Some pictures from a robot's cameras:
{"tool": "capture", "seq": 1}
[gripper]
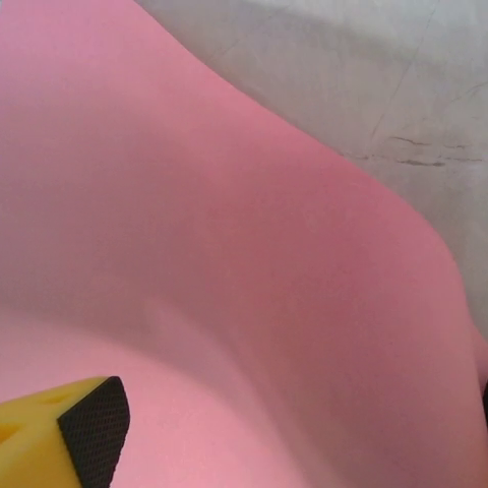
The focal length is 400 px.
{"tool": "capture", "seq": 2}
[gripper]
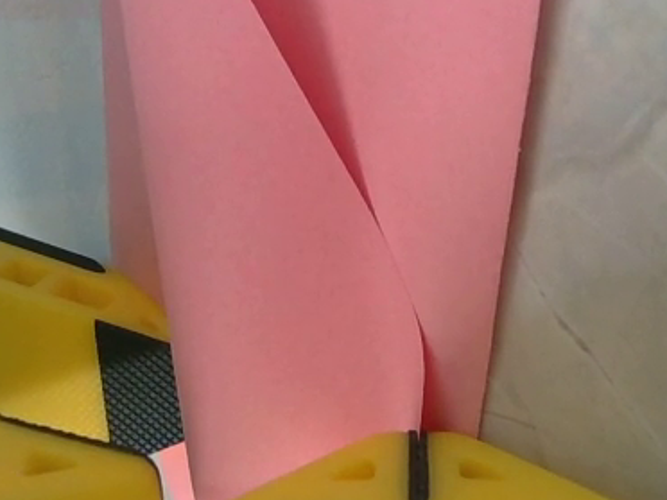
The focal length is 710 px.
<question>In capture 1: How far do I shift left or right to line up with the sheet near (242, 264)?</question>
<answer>0.016 meters left.</answer>
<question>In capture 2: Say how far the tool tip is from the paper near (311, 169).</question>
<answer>0.042 meters.</answer>
